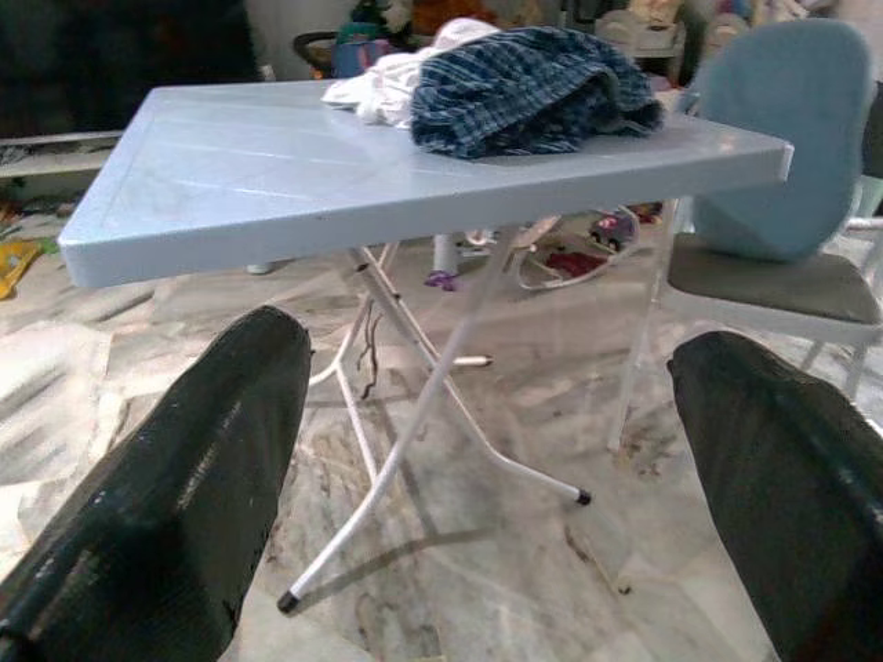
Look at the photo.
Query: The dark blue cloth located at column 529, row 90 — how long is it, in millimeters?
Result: 284 mm.
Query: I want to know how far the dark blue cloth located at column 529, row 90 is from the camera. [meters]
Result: 0.598 m.
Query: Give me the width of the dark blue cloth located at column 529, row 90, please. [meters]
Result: 0.138 m.
